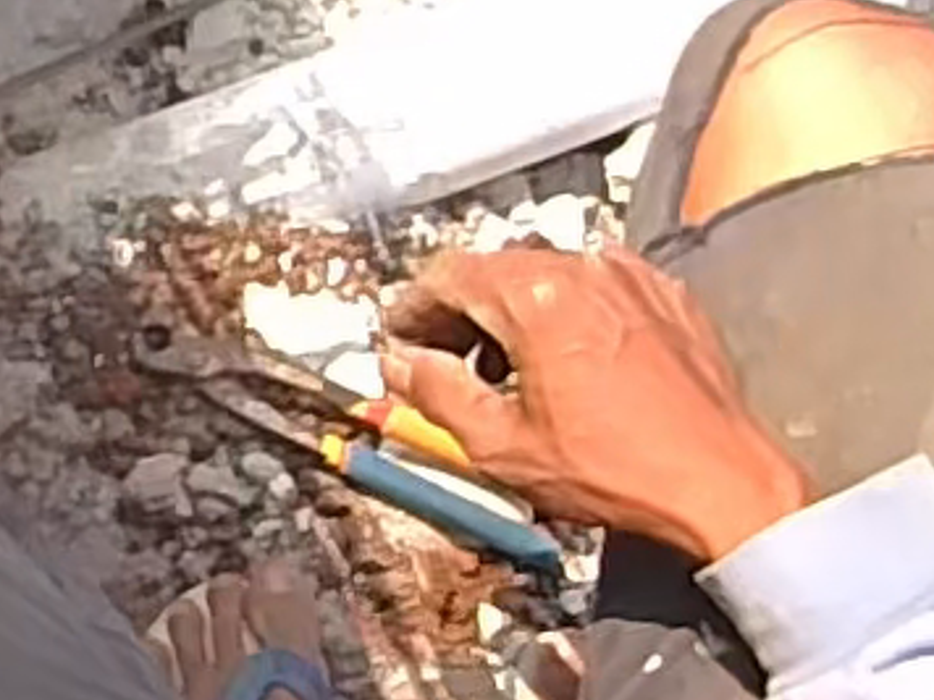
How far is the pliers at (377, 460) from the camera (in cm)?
76.2
